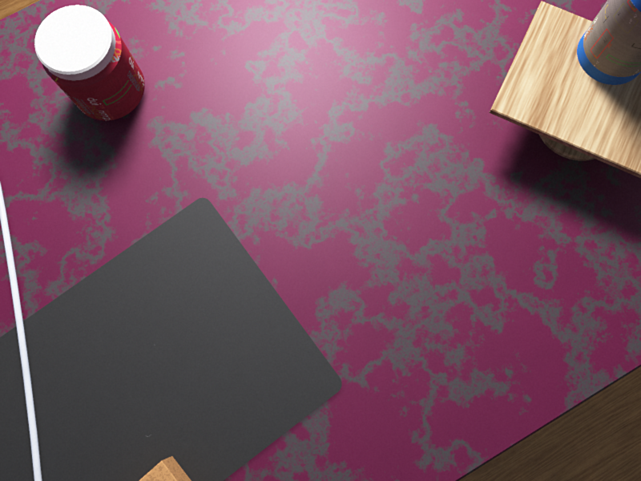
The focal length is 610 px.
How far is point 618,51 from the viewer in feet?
1.701

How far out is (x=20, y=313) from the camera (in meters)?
0.586

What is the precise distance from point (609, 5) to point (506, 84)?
10.3 cm

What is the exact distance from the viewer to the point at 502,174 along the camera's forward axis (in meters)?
0.616

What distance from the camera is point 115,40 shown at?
0.567 meters

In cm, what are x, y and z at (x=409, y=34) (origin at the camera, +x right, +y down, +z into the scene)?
(9.6, -22.0, 65.4)

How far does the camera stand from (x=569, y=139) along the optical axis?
21.76 inches

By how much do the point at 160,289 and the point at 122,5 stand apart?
0.321 meters

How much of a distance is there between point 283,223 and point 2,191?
0.287 m

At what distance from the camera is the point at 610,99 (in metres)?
0.561

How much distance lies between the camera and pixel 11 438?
56.4cm

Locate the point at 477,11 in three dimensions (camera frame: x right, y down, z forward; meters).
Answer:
(0.169, -0.247, 0.659)

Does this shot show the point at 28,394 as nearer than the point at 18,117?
Yes

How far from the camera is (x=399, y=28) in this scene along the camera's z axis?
656 millimetres

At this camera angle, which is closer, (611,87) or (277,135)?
(611,87)

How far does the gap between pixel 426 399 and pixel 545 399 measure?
0.109 metres

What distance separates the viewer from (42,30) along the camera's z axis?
55.3cm

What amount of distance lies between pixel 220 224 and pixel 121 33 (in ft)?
0.804

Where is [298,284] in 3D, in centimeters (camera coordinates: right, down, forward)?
(-2.1, 4.3, 59.4)

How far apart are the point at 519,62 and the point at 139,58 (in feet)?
1.282
